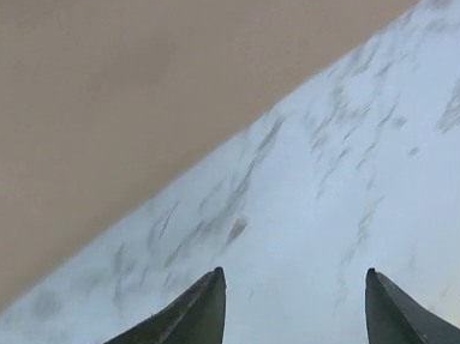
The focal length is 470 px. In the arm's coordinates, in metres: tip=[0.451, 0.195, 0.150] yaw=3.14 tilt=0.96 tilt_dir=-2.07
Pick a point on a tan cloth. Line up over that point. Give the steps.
Tan cloth: at (90, 59)
Where the gripper would land: (163, 247)
Error right in the image ≈ -0.036 m
Error up in the image ≈ 0.094 m
Image right, in the arm's axes = (cos(yaw), sin(yaw)) = (cos(3.14), sin(3.14)) = (-1.000, 0.002)
Image up, in the arm's axes = (-sin(yaw), cos(yaw)) = (-0.002, -1.000)
Move = error right × image right + error up × image up = -0.036 × (-1.000, 0.002) + 0.094 × (-0.002, -1.000) = (0.036, -0.094) m
Goal = tip + move = (0.451, 0.195) + (0.036, -0.094) = (0.487, 0.101) m
Length of the move = √(0.036² + (-0.094)²) = 0.101 m
Lined up to begin with (within 0.02 m)? 0.101 ≥ 0.02, so no
